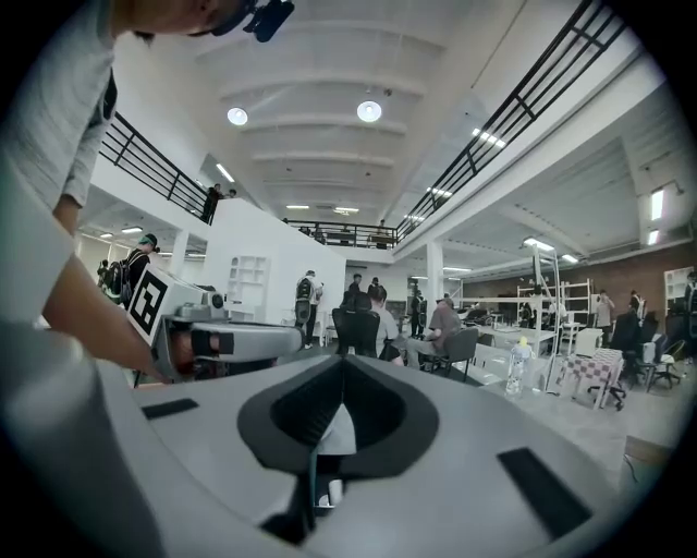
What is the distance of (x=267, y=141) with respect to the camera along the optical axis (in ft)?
14.488

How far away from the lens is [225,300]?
3.251m

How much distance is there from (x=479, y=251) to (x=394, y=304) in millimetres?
3499

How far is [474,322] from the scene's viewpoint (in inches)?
80.95

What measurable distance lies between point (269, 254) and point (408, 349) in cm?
354.2

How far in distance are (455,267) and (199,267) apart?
861.6cm

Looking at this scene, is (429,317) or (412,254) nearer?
(429,317)

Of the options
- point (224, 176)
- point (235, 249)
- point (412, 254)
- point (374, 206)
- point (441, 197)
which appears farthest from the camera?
point (374, 206)

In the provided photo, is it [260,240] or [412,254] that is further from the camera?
[412,254]

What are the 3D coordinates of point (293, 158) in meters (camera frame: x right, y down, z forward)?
(-2.053, -4.341, 5.187)

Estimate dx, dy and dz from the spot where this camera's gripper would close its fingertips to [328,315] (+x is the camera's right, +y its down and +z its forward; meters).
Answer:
(-0.452, 0.860, 3.517)

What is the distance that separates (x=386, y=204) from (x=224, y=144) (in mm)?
6449

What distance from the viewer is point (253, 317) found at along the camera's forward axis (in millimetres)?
3273

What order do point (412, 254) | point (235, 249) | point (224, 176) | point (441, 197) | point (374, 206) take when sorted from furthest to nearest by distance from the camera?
1. point (374, 206)
2. point (224, 176)
3. point (412, 254)
4. point (235, 249)
5. point (441, 197)

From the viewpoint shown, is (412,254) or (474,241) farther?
(412,254)

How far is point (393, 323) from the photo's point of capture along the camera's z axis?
1.674 meters

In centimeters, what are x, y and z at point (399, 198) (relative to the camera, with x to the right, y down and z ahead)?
(187.3, -283.1, 562.8)

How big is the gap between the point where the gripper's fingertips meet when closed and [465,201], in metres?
2.853

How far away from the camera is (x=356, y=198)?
24.643ft

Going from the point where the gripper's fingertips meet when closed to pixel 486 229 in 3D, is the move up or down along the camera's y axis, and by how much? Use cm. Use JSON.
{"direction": "up", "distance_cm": 101.4}

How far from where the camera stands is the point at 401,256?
4.869m

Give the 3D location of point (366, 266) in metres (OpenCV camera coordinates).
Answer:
(0.672, -0.328, 6.153)

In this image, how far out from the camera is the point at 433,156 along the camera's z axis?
4.534 m

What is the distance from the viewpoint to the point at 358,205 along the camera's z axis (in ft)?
26.292

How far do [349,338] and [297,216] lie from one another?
883.0 cm

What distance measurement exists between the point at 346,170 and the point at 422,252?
438.0 centimetres

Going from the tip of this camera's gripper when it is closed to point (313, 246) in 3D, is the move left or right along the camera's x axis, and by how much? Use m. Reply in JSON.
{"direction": "left", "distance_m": 0.864}
